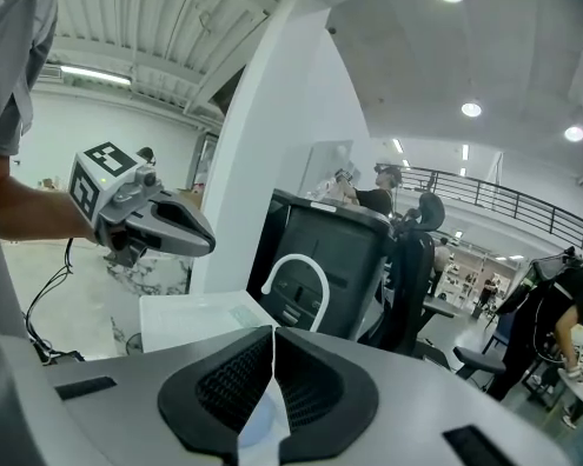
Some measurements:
What is the depth value of the point at x=189, y=315?
0.54 m
Estimate the camera's range to the point at x=152, y=303.
0.50 m
Give me the range from the camera to the point at x=393, y=111.
3.91 m
